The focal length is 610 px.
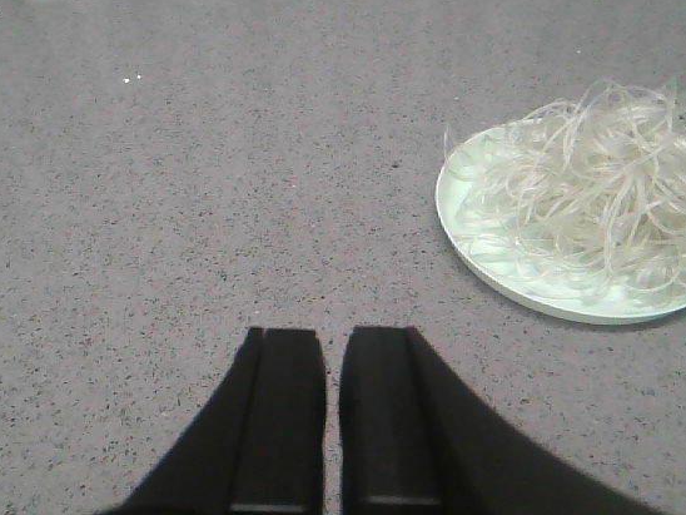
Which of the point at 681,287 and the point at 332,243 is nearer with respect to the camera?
the point at 681,287

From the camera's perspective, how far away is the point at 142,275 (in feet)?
1.289

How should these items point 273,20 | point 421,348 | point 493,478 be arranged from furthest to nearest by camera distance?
point 273,20 → point 421,348 → point 493,478

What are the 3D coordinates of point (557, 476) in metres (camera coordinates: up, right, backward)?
(-0.025, 0.025, -0.072)

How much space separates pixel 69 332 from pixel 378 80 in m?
0.330

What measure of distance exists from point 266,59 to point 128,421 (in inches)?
14.59

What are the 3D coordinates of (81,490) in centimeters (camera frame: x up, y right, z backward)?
(-11.2, -12.5, -30.1)

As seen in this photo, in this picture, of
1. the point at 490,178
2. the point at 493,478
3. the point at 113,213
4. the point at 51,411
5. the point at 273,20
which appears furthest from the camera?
the point at 273,20

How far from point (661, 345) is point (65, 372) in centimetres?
33.1

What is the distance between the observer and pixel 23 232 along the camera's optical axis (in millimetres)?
423

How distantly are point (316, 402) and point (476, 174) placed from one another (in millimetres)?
357

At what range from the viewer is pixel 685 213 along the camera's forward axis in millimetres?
334

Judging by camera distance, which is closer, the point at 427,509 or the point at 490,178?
the point at 427,509

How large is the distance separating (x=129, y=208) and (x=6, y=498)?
203mm

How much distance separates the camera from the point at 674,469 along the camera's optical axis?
11.78 inches

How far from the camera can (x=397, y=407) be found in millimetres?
93

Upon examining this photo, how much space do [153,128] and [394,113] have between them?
200 mm

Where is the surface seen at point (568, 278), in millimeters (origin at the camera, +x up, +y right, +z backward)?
(-12, 130, -357)

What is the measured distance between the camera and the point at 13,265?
15.88 inches

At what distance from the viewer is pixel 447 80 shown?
53.7 cm

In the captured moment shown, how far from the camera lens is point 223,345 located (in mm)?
355

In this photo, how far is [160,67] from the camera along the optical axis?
1.868 ft

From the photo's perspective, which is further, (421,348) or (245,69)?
(245,69)
